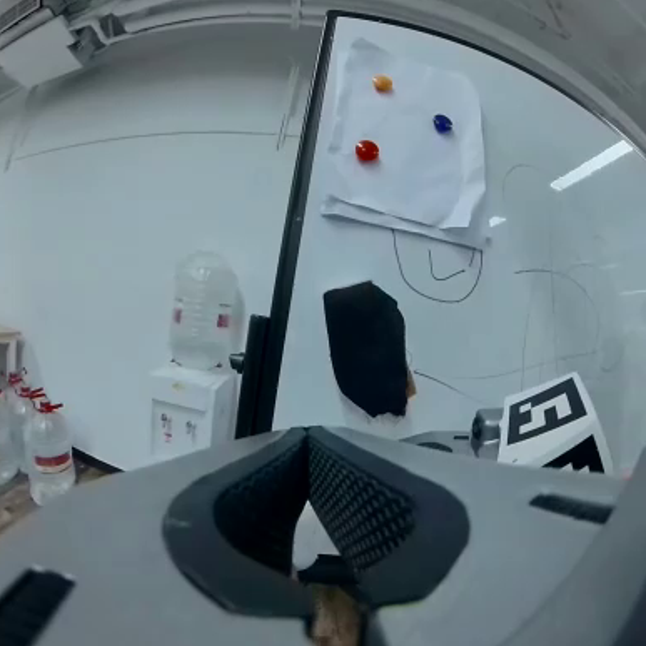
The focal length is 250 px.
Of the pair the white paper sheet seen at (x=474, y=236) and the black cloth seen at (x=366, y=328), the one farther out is the white paper sheet.
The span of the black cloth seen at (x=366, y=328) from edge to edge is 6.9cm.
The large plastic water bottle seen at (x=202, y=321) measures 25.6cm across.
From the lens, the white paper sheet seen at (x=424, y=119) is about 28.5cm away.
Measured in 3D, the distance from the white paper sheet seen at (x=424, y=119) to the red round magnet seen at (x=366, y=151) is 11.8cm.
